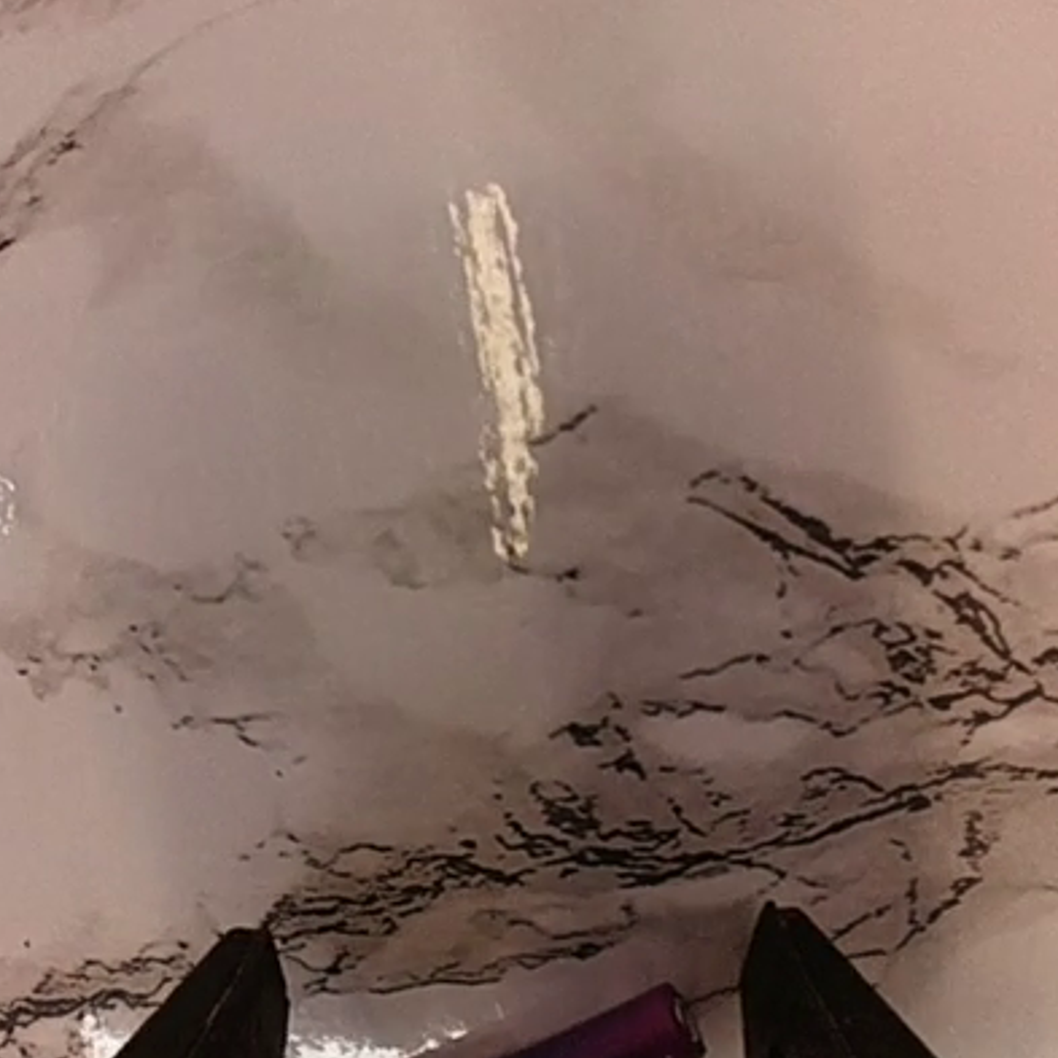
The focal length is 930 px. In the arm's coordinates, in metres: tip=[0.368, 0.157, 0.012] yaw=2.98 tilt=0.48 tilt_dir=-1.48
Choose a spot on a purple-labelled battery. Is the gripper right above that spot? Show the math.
Purple-labelled battery: at (639, 1043)
Going straight down, the gripper lands at: (521, 942)
Gap right in the image ≈ 0.014 m
Gap up in the image ≈ -0.012 m
Image right, in the arm's axes = (cos(yaw), sin(yaw)) = (cos(2.98), sin(2.98)) = (-0.987, 0.161)
Image up, in the arm's axes = (-sin(yaw), cos(yaw)) = (-0.161, -0.987)
Move = gap right × image right + gap up × image up = 0.014 × (-0.987, 0.161) + (-0.012) × (-0.161, -0.987) = (-0.012, 0.014) m
Goal = tip + move = (0.368, 0.157) + (-0.012, 0.014) = (0.356, 0.171) m
Distance to move = √((-0.012)² + 0.014²) = 0.018 m
Lined up (within 0.02 m)? 0.018 < 0.02, so yes
